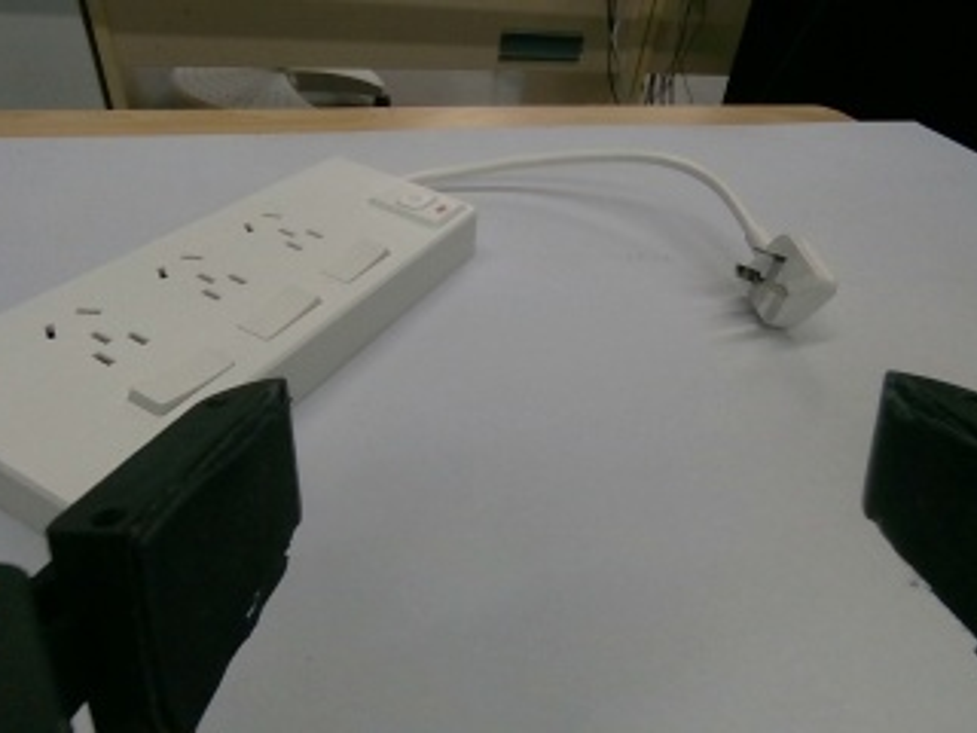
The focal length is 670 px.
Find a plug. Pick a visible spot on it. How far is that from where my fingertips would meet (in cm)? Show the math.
Where the fingertips would meet: pixel (566, 410), depth: about 11.4 cm
Plug: pixel (795, 285), depth: about 29.9 cm
Forward = object depth - fingertip depth = 29.9 - 11.4 = 18.5 cm
Right of the fingertips: about 11.9 cm
Down from the fingertips: about -4.4 cm
Straight-line distance = sqrt(forward^2 + right^2 + down^2) = sqrt(18.5^2 + 11.9^2 + (-4.4)^2) = 22.4 cm
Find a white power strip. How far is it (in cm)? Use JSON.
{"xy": [254, 297], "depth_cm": 24.1}
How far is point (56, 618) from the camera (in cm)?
6.0
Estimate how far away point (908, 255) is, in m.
0.406
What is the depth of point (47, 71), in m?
1.120
